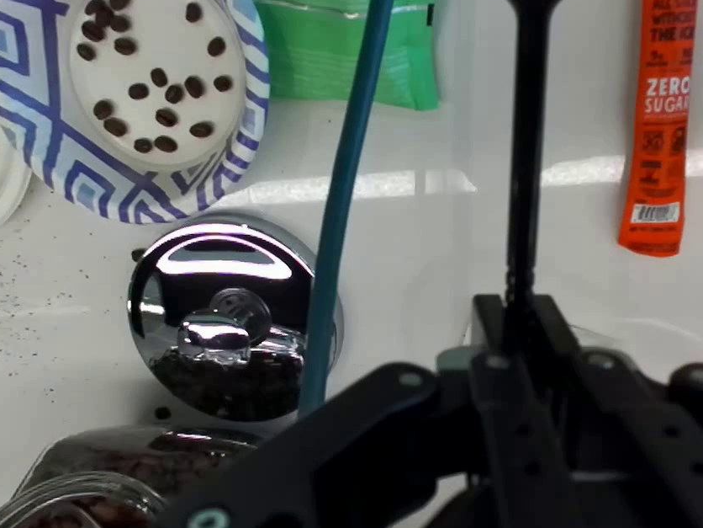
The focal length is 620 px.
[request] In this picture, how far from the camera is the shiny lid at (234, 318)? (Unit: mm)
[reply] 361 millimeters, roughly.
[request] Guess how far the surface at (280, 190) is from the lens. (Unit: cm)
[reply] The depth is 34.8 centimeters.
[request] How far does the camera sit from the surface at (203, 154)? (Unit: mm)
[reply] Maybe 345 millimeters.
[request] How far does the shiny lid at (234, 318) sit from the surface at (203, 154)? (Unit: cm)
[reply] Estimated: 9.3 centimeters.
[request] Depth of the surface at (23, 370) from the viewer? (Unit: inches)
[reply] 16.7 inches from the camera.
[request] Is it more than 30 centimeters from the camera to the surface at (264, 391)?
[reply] yep
